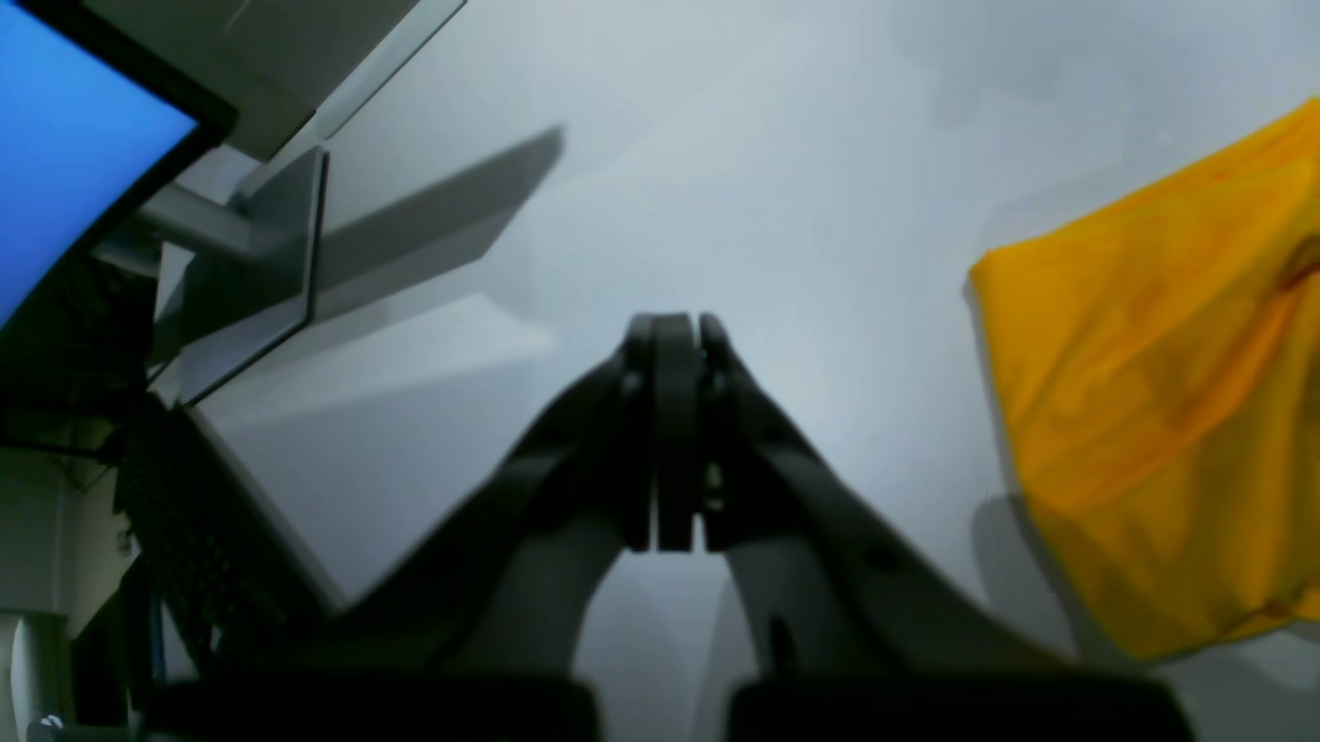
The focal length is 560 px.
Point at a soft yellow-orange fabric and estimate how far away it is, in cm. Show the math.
Position in the image: (1152, 307)
Edge pixels: (1145, 188), (1243, 636)
Size in the image = √((1243 − 1145)² + (636 − 188)²) = 459 px
Physical size ≈ 15.4 cm
Depth = focal length × physical size / size in the image = 560 × 15.4 / 459 = 18.8 cm
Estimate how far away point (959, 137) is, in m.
0.26
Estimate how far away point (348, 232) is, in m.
0.54
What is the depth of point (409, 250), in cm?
47.7
